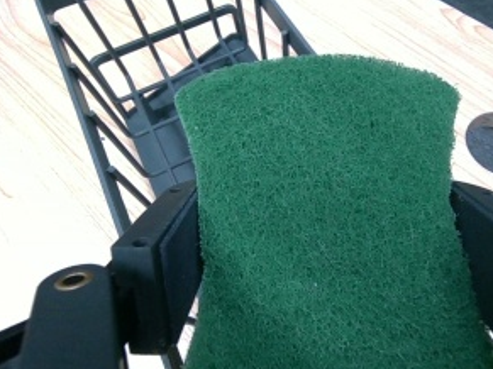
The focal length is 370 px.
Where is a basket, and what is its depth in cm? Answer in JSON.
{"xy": [138, 44], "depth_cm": 20.5}
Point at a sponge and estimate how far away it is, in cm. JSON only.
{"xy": [339, 313], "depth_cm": 7.5}
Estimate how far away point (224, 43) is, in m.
0.234
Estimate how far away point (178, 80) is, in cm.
22.5
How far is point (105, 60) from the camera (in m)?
0.206
